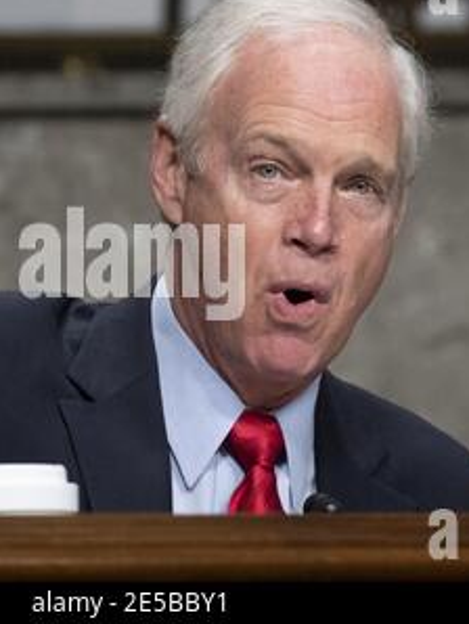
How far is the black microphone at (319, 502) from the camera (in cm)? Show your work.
Edges: (303, 505), (340, 505)
Real span across the line of sight ≈ 3.2 cm
Span in pixels = 340 − 303 = 37 px
Focal length ≈ 5230 px
Depth = focal length × real span ÷ span in pixels = 5230 × 3.2 ÷ 37 = 452.3 cm
